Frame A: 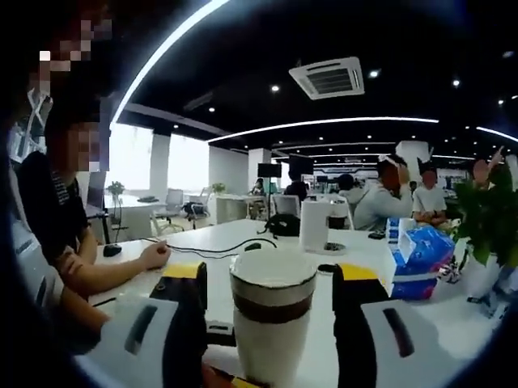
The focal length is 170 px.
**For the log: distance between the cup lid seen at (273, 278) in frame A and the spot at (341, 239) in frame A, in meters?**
~0.86 m

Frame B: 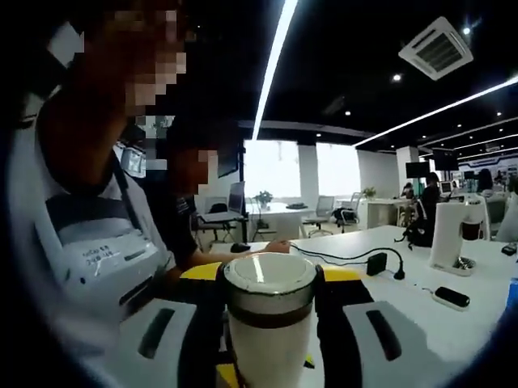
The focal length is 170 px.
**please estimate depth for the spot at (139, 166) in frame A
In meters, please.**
It's about 3.71 m away.

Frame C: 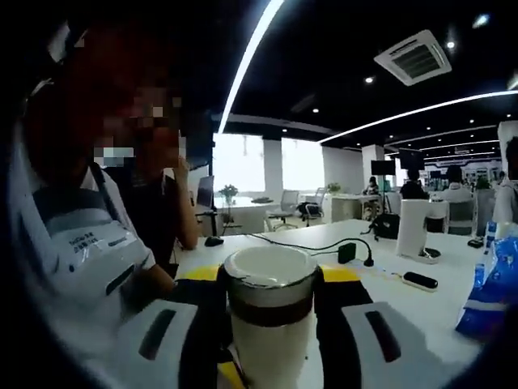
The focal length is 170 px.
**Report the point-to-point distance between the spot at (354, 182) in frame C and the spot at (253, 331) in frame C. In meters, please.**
About 6.39 m apart.

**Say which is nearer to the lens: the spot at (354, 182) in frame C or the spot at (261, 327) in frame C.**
The spot at (261, 327) in frame C.

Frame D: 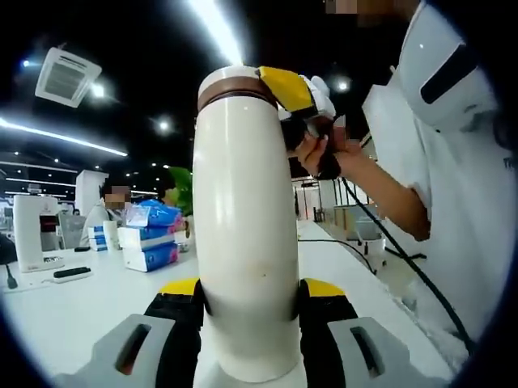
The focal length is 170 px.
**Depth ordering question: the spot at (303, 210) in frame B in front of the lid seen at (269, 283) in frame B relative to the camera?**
No

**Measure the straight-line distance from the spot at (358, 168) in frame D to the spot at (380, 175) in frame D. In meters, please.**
Roughly 0.05 m.

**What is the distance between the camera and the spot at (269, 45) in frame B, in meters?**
Around 1.72 m.

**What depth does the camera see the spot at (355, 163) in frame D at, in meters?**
Approximately 0.23 m.

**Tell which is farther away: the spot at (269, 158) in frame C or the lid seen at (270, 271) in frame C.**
the spot at (269, 158) in frame C

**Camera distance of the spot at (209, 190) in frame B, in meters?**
4.16 m, roughly.

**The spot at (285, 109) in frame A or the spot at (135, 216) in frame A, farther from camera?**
The spot at (285, 109) in frame A is deeper.

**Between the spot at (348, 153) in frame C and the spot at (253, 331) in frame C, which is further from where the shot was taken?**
It would be the spot at (348, 153) in frame C.

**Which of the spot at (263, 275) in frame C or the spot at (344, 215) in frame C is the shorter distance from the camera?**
The spot at (263, 275) in frame C, by the look of it.

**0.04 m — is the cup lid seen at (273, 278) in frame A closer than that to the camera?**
No

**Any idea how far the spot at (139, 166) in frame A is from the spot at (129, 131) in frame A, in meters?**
It's about 1.05 m.

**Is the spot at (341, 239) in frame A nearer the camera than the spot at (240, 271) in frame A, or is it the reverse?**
The spot at (240, 271) in frame A is in front.

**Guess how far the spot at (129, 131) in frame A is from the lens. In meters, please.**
Somewhere near 3.31 m.

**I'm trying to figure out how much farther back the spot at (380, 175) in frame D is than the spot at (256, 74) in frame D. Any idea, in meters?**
Roughly 0.15 m.

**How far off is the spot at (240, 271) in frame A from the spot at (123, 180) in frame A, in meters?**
That's roughly 4.91 m.

